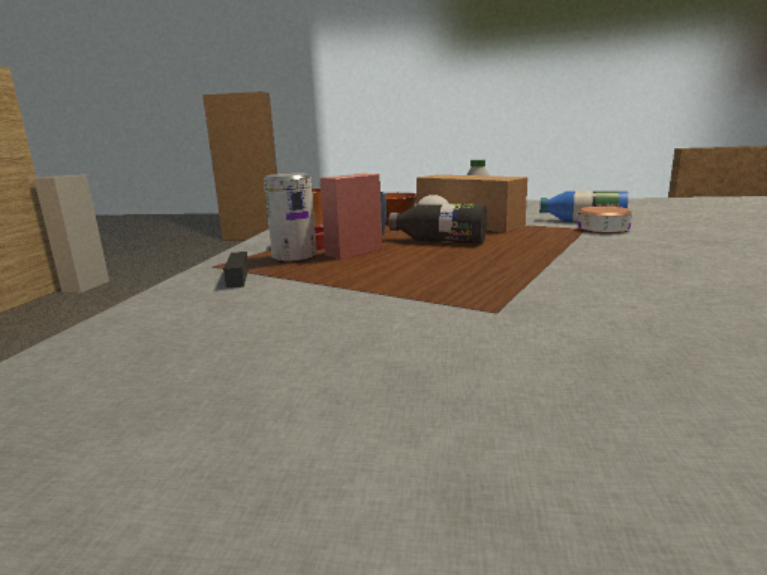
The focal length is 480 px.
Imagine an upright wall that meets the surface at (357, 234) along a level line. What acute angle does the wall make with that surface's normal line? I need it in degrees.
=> 90 degrees
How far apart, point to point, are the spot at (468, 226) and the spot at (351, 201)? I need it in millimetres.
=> 187 millimeters
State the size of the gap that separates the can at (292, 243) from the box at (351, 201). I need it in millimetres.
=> 13 millimeters
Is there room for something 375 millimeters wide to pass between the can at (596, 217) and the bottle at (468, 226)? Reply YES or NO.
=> NO
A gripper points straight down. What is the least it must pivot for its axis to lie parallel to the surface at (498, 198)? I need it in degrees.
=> 0 degrees
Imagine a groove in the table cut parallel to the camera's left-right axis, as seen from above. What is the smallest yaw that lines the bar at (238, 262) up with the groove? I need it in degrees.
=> 79 degrees
